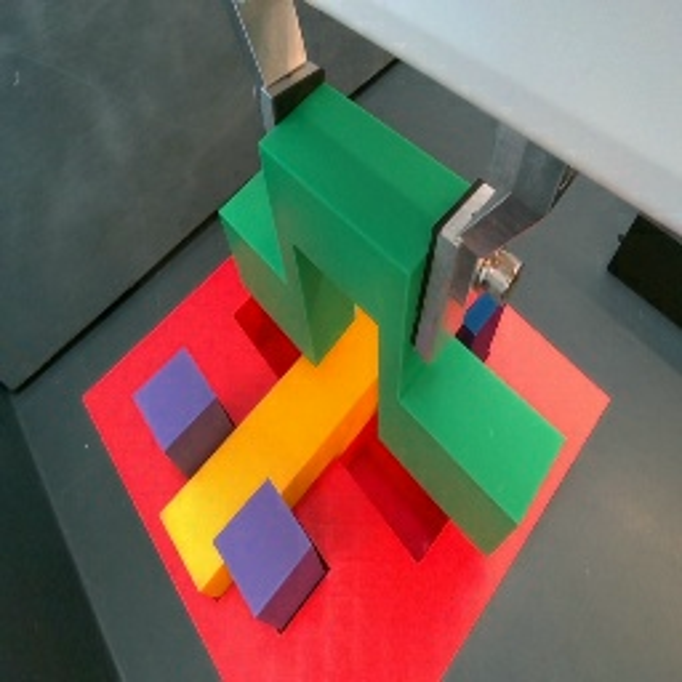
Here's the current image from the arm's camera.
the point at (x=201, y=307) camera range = 28.6 cm.
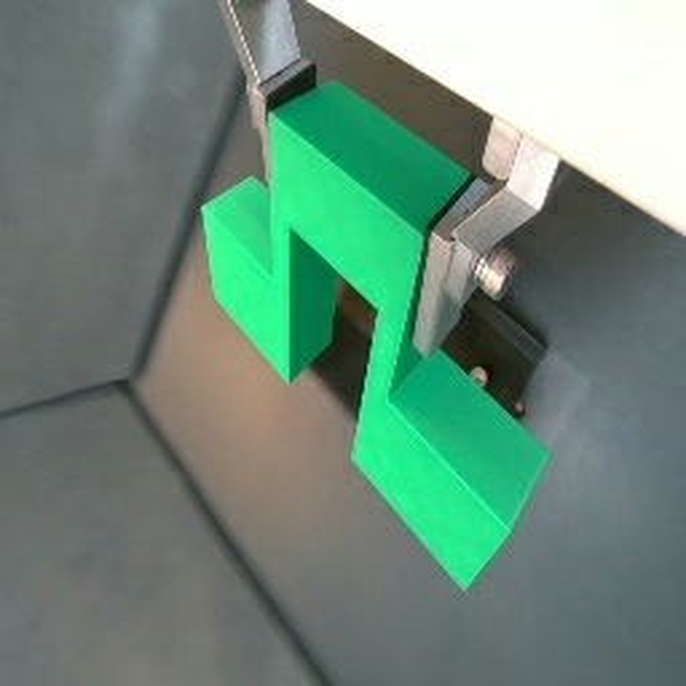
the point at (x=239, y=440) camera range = 33.8 cm.
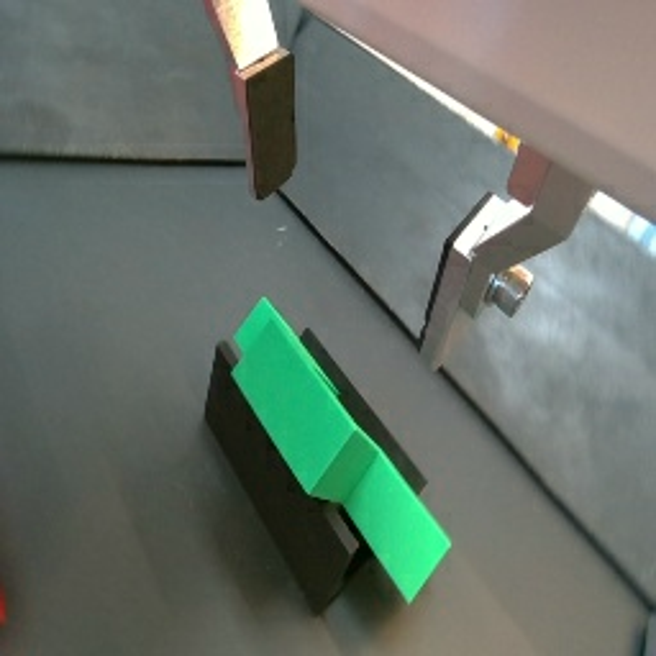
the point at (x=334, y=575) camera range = 20.0 cm.
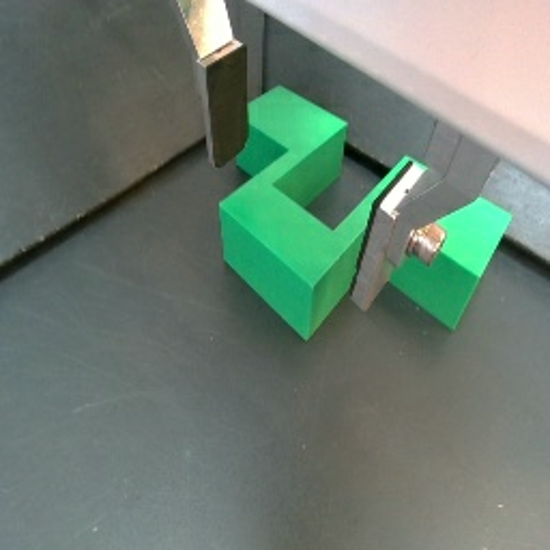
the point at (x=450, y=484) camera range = 12.9 cm.
